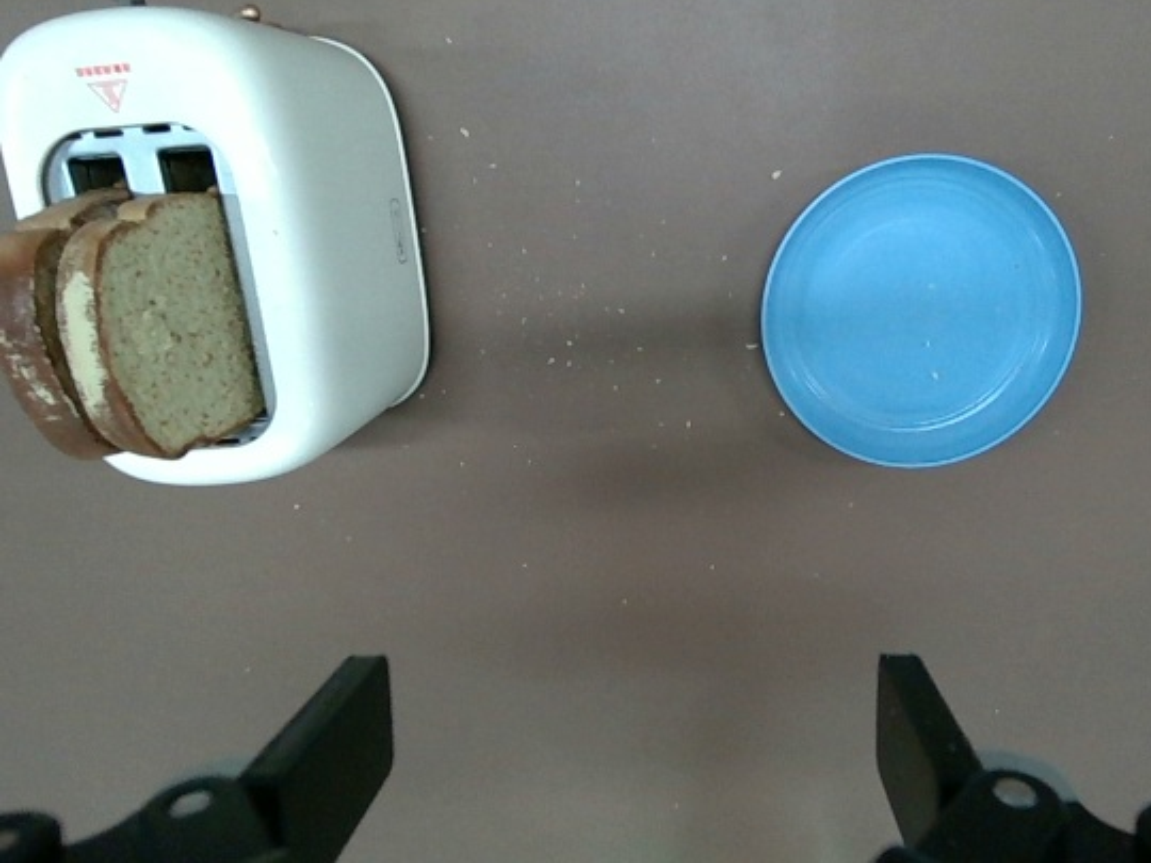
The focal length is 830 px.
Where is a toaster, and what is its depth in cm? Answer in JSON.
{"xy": [150, 96], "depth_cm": 35.8}
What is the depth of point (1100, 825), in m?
0.11
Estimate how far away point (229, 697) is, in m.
0.62
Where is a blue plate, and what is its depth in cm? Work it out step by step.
Position in the image: (921, 299)
Edge pixels: (764, 310), (1079, 310)
Size in pixels = 1079 - 764 = 315 px
True size ~ 19.7 cm
Depth = focal length * true size / size in pixels = 830 * 19.7 / 315 = 51.9 cm
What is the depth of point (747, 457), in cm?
56.5
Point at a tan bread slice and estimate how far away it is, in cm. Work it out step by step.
Position in the image: (150, 288)
Edge pixels: (128, 203), (180, 455)
Size in pixels = sqrt((180 - 128)**2 + (455 - 203)**2) = 257 px
True size ~ 10.7 cm
Depth = focal length * true size / size in pixels = 830 * 10.7 / 257 = 34.6 cm
